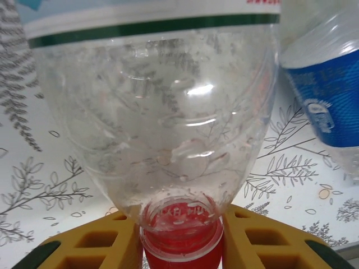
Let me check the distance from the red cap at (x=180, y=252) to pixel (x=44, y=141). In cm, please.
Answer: Around 8.6 cm
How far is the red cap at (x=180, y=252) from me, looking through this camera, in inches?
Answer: Around 2.8 in
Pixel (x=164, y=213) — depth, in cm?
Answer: Around 6.7 cm
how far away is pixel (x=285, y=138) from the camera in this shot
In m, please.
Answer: Around 0.128 m
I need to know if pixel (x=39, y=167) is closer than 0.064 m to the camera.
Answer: No
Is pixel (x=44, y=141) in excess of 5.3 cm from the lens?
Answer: Yes
